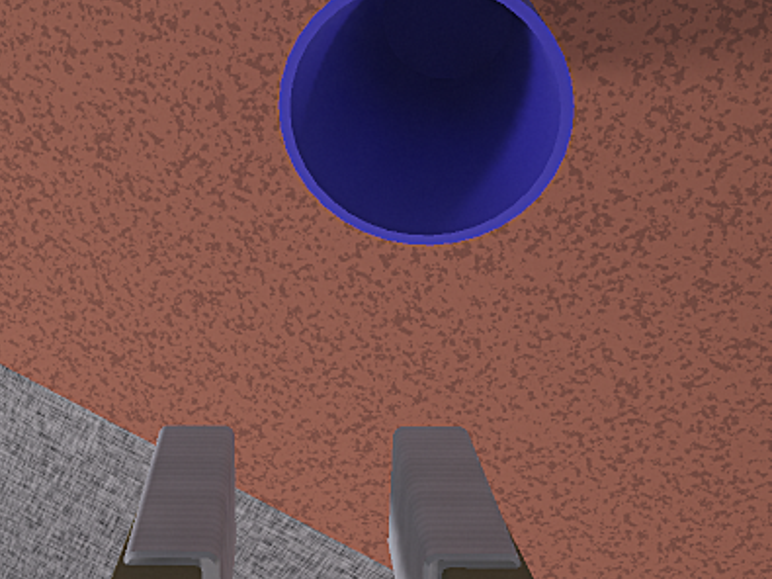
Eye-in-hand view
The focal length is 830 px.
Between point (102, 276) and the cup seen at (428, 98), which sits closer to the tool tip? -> The cup seen at (428, 98)
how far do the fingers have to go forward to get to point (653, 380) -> 0.215 m
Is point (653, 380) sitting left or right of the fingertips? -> Right
